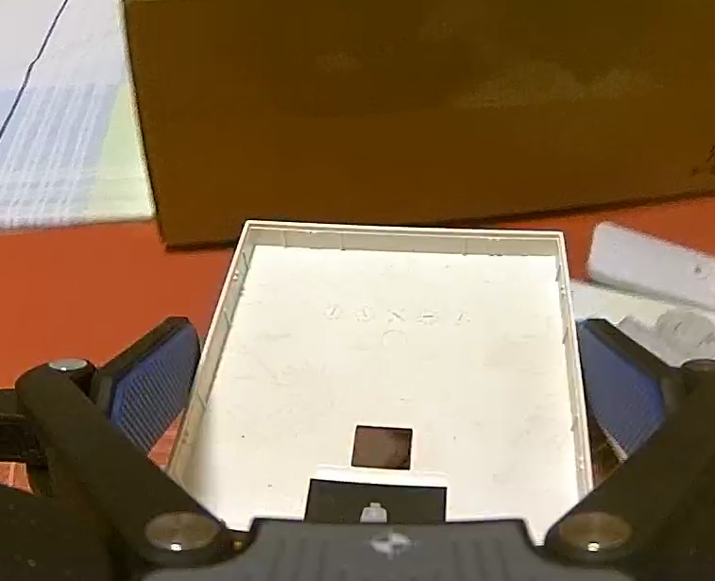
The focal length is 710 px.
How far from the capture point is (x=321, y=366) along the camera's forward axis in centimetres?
15.4

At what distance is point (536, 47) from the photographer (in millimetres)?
284

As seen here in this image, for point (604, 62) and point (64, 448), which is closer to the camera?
point (64, 448)

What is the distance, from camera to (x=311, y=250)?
0.592 feet

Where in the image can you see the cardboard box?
[456, 88]

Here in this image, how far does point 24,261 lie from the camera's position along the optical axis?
0.33m

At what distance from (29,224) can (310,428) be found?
0.871ft

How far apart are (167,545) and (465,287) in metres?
0.12

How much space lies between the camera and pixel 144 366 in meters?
0.12

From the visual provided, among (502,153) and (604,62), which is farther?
(502,153)

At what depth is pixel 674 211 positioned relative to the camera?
0.37 meters

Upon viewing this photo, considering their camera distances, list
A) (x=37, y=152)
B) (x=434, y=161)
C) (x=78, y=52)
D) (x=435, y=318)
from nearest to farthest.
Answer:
1. (x=435, y=318)
2. (x=434, y=161)
3. (x=37, y=152)
4. (x=78, y=52)

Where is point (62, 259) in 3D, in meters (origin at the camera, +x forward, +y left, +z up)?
(0.331, 0.147, 0.011)

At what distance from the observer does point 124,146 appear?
396mm

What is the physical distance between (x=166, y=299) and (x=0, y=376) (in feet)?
0.28

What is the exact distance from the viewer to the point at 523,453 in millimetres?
135

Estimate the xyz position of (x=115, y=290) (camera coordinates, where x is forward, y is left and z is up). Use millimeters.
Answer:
(319, 113, -3)

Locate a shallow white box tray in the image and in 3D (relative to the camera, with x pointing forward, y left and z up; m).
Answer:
[395,343], at (0.158, -0.008, -0.012)

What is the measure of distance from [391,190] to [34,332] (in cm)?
18.0
